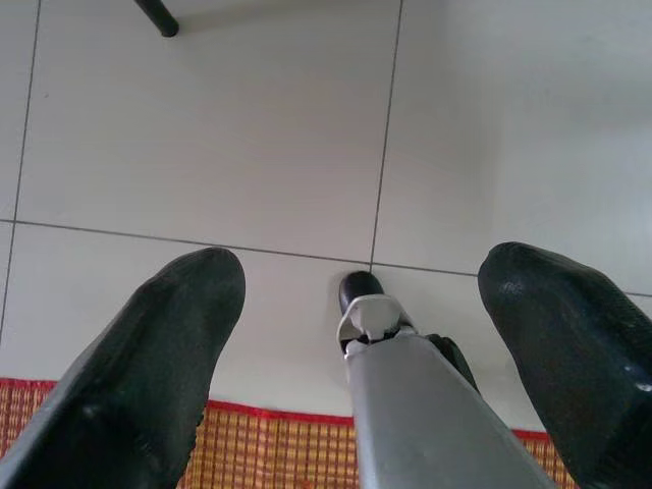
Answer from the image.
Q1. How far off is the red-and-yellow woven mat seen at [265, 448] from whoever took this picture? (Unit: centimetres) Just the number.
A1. 61.2

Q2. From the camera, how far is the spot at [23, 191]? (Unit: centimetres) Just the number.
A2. 65.0

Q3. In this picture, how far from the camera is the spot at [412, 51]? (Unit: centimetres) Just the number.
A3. 63.6

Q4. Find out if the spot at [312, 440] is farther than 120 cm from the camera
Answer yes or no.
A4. no

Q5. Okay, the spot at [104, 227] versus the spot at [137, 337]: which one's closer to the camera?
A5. spot at [137, 337]

